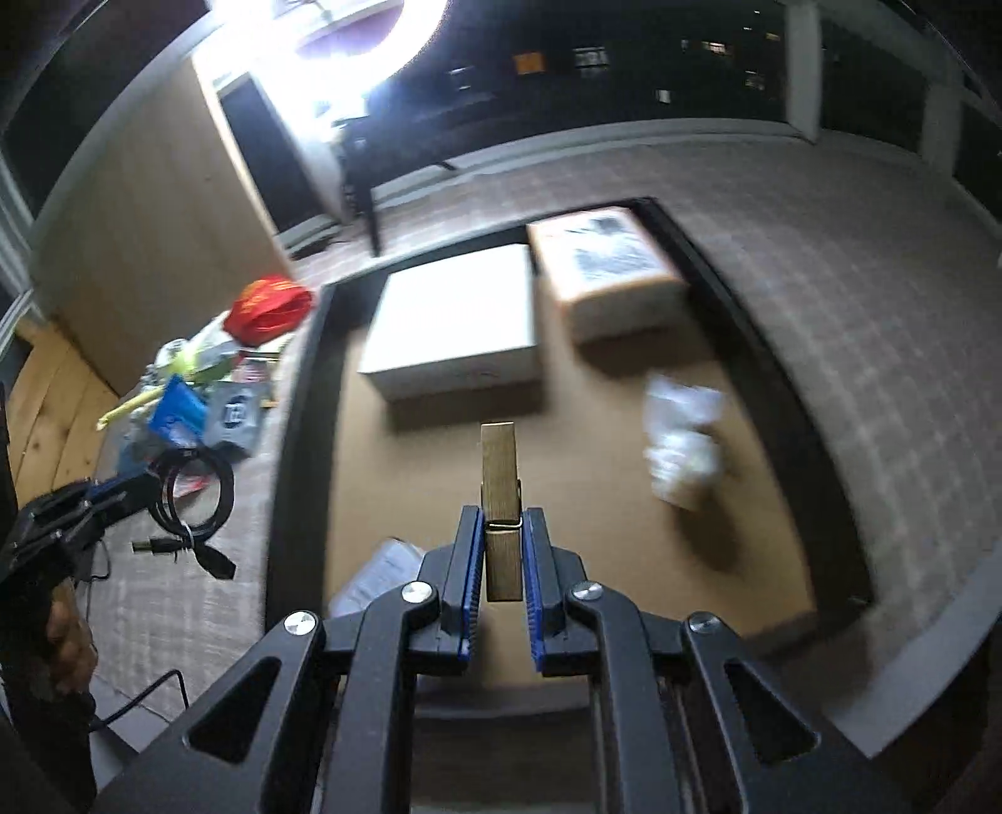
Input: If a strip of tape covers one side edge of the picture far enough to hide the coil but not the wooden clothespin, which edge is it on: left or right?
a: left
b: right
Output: a
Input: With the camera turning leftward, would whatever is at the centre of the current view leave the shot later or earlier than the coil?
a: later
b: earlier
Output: b
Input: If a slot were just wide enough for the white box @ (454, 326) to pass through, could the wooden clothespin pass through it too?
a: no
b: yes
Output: b
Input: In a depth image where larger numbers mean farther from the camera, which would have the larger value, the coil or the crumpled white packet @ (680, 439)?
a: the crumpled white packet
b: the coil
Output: b
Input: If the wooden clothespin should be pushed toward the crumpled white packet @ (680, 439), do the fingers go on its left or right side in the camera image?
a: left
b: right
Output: a
